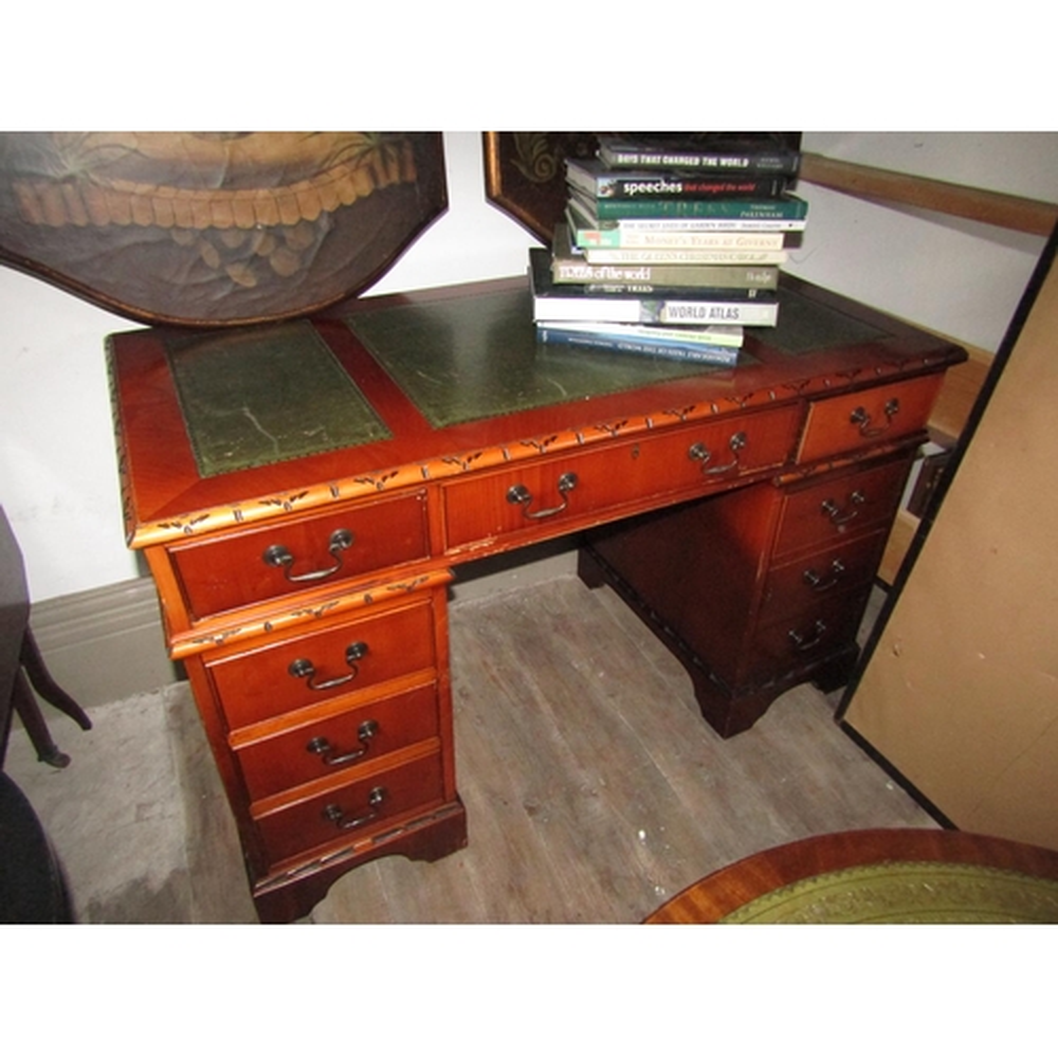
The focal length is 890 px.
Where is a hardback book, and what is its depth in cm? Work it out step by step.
Pixel: (644, 303)
Opposite edges: (534, 293), (777, 316)
Size in pixels = √((777 - 534)² + (316 - 293)²) = 244 px
Real size ≈ 38.3 cm
Distance from the camera = focal length · real size / size in pixels = 890 · 38.3 / 244 = 139.7 cm
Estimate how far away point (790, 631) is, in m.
1.783
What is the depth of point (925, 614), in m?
1.667
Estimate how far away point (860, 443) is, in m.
1.556
